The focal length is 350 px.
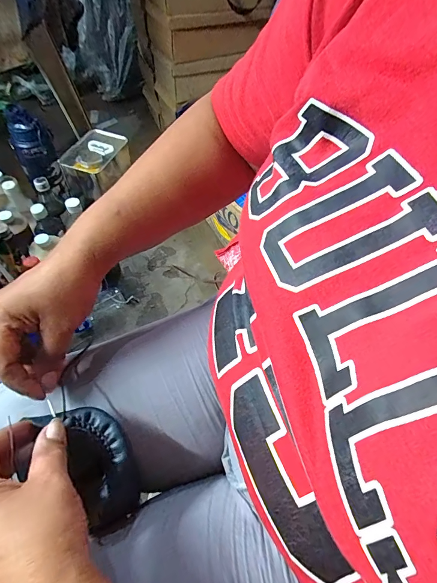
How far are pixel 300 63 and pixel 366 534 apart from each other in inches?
9.86

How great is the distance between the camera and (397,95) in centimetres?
15.5

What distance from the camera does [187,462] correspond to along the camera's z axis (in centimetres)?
35.5

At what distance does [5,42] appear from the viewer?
0.729 m

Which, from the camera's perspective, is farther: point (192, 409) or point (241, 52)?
point (241, 52)

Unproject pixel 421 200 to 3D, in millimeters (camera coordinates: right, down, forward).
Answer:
(89, -40, 149)

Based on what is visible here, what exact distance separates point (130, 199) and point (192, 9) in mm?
868

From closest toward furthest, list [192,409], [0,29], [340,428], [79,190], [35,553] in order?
[340,428], [35,553], [192,409], [0,29], [79,190]

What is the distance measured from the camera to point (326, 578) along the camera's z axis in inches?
7.19

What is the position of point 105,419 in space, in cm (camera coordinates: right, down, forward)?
(-9.0, 10.2, 28.4)

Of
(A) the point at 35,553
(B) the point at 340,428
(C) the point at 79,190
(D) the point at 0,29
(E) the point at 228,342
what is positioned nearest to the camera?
(B) the point at 340,428

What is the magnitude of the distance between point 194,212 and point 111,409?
19.6 centimetres

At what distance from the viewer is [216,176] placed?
327 millimetres

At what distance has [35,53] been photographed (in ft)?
2.594

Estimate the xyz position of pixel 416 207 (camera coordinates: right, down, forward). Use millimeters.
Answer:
(88, -37, 150)

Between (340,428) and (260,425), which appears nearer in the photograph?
(340,428)

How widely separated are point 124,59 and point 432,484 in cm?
152.7

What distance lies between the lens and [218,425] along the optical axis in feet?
1.062

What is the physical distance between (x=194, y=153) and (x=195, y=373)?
0.199 meters

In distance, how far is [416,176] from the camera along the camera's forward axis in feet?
0.499

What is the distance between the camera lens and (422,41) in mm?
141

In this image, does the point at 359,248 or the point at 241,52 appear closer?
the point at 359,248

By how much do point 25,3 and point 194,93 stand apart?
0.441 m
